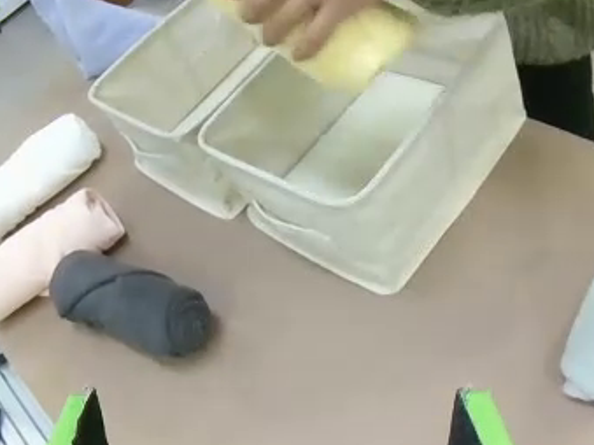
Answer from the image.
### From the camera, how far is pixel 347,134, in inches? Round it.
30 in.

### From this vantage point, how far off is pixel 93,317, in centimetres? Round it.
Looks like 65 cm.

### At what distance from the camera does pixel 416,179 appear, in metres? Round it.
The depth is 0.56 m.

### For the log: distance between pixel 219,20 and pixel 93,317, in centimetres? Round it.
46 cm

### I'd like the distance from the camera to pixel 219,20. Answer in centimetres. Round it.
Maybe 87 cm.

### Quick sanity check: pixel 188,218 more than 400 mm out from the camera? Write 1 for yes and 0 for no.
1

